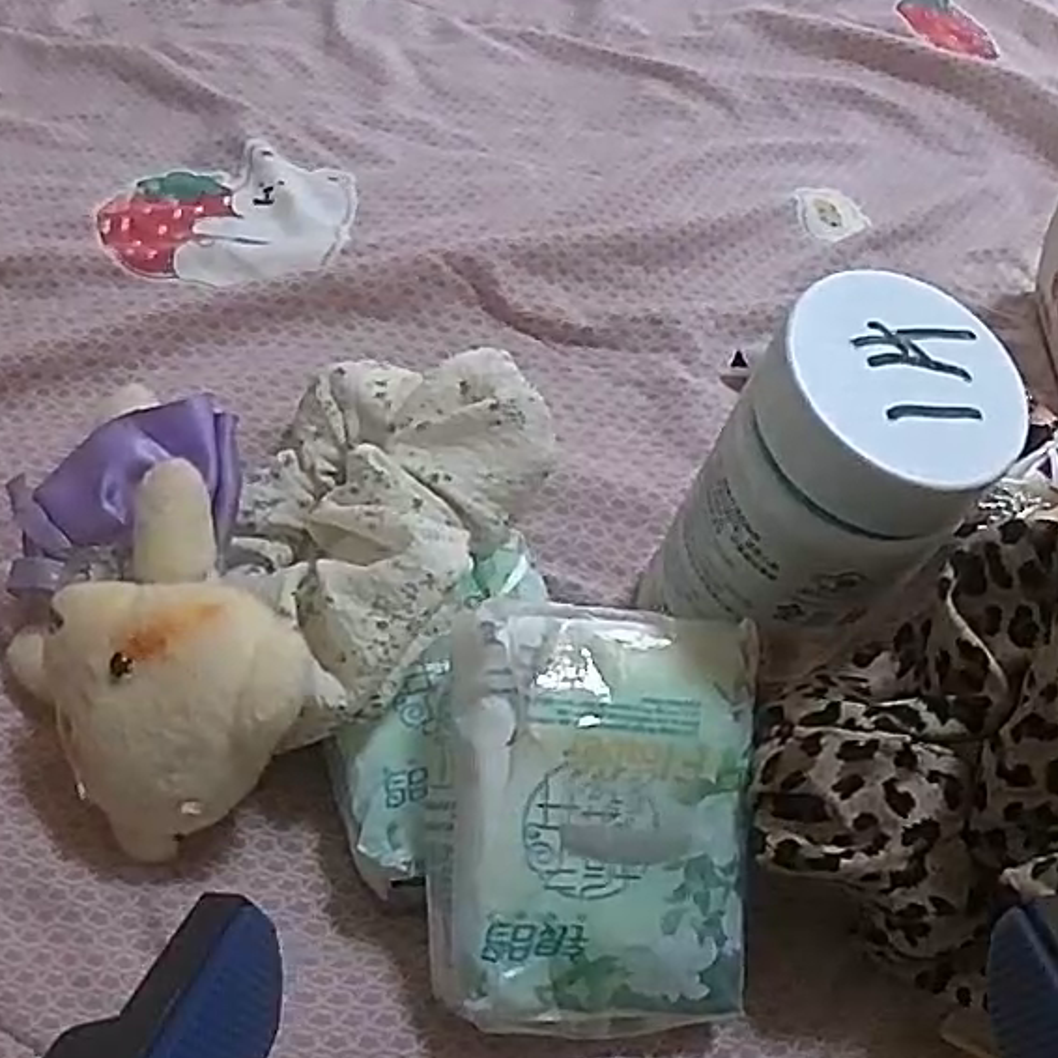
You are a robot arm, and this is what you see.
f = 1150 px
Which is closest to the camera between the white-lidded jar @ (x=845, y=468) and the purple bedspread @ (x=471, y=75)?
white-lidded jar
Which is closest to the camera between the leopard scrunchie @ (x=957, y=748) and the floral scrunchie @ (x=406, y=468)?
leopard scrunchie
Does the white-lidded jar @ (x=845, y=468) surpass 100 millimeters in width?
No.
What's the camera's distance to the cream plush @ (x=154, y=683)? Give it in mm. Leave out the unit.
198
